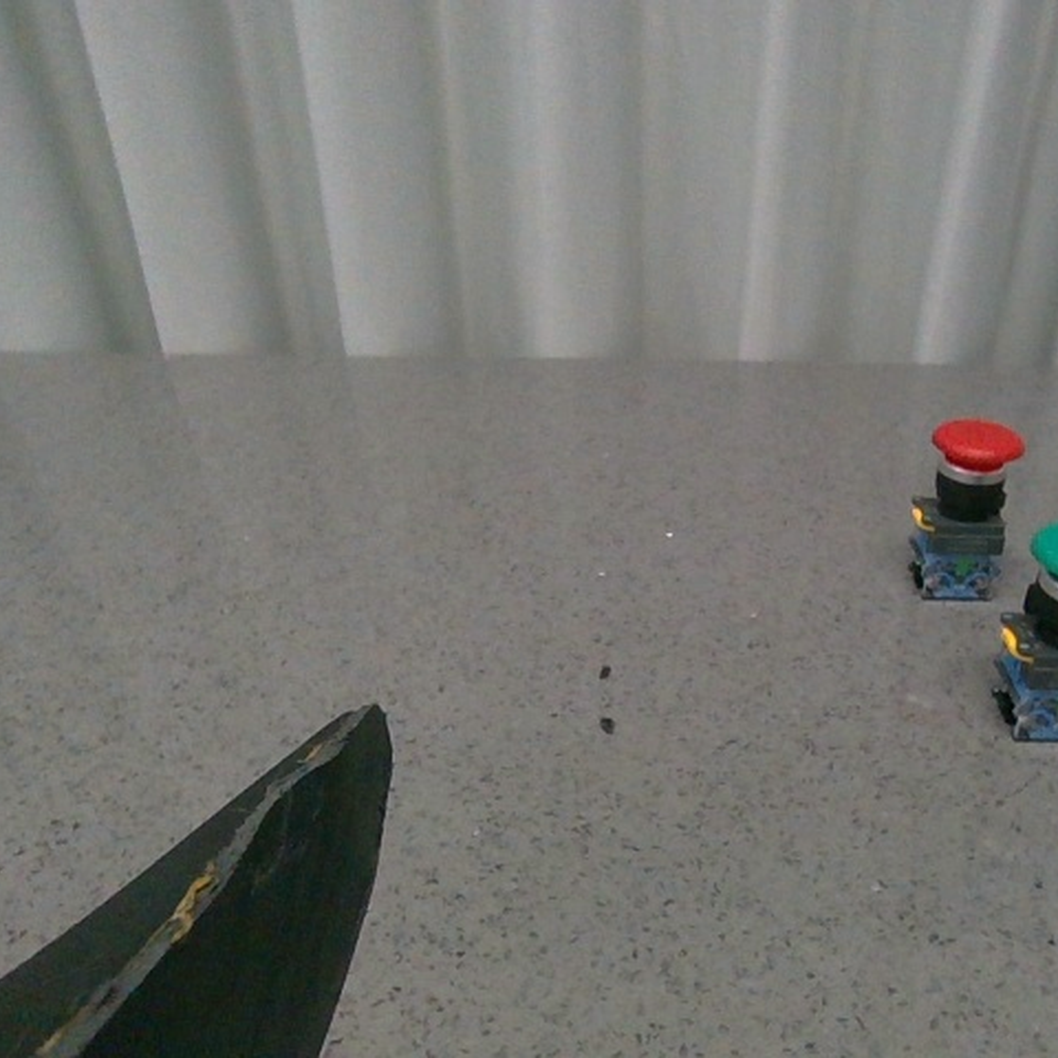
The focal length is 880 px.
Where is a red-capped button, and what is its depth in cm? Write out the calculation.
Location: (979, 446)
Edges: (937, 446), (1023, 446)
Size in pixels = 1023 − 937 = 86 px
True size ≈ 3.5 cm
Depth = focal length × true size ÷ size in pixels = 880 × 3.5 ÷ 86 = 35.8 cm
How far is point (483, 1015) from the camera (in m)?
0.229
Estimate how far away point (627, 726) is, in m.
0.328
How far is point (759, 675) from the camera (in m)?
0.355
